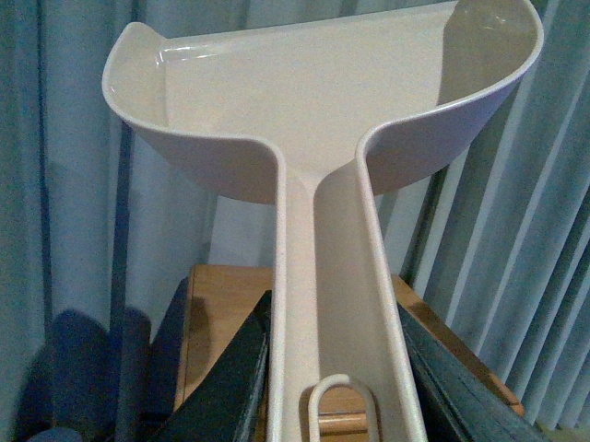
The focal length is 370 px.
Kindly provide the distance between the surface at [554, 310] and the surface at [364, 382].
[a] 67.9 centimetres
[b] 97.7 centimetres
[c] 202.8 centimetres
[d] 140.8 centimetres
b
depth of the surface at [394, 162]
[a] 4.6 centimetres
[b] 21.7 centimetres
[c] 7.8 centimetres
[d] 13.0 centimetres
d
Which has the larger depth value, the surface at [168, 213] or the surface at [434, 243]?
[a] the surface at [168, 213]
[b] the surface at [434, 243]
b
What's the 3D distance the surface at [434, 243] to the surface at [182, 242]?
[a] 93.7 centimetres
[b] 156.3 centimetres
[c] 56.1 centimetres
c
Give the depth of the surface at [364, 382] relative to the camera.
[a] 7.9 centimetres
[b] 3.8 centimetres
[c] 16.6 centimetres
a
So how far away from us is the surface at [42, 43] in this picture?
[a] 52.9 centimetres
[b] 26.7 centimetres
a
